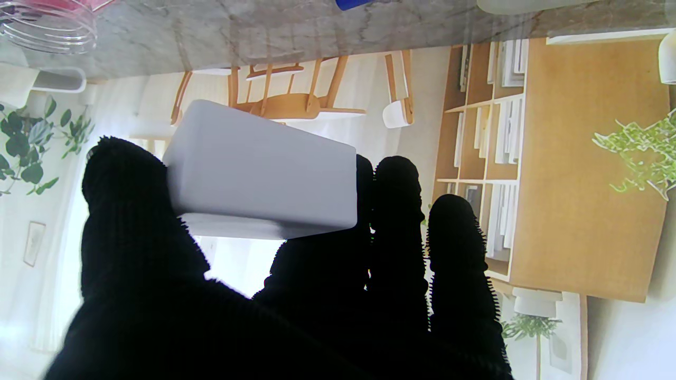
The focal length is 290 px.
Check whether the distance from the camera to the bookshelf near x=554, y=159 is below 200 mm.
no

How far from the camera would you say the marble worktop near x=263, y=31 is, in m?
I'd say 0.46 m.

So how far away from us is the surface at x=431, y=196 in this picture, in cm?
About 44 cm.

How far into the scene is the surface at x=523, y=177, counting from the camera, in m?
Roughly 0.40 m from the viewpoint.

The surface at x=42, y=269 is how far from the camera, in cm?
About 83 cm.

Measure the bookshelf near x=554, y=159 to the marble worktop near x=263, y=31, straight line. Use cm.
About 47 cm.

